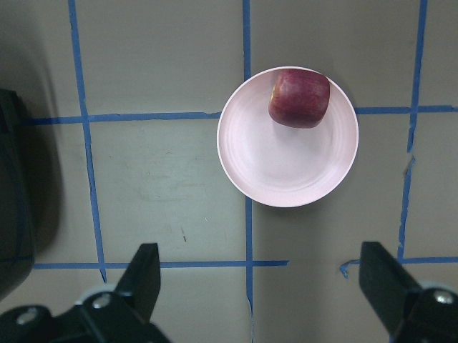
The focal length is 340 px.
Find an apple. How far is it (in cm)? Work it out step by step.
Pixel: (300, 98)
Edges: (293, 127), (307, 70)
Size in the image = sqrt((307 - 293)^2 + (127 - 70)^2) = 59 px
True size: about 7.2 cm
Distance from the camera = focal length * true size / size in the image = 340 * 7.2 / 59 = 41.5 cm
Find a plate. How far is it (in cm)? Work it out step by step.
Pixel: (279, 164)
Edges: (217, 136), (358, 136)
Size in the image = 358 - 217 = 141 px
True size: about 19.7 cm
Distance from the camera = focal length * true size / size in the image = 340 * 19.7 / 141 = 47.5 cm
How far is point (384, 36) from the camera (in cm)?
46.2
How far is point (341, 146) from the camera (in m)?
0.482
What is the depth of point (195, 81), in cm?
48.0
